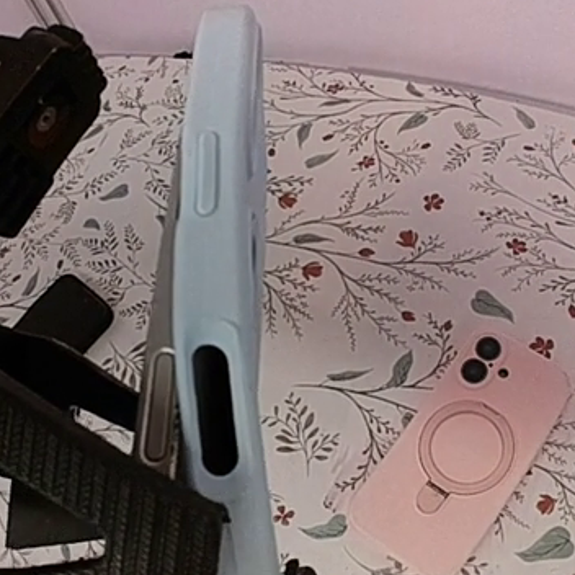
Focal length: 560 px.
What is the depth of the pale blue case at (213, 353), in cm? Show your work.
Physical size: about 1.2 cm
Opposite edges: (177, 355), (259, 351)
Size in the image = sqrt((259 - 177)^2 + (355 - 351)^2) = 82 px
Distance from the camera = focal length * physical size / size in the image = 560 * 1.2 / 82 = 8.2 cm
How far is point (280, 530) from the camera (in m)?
0.315
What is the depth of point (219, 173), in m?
0.088
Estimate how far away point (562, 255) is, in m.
0.349
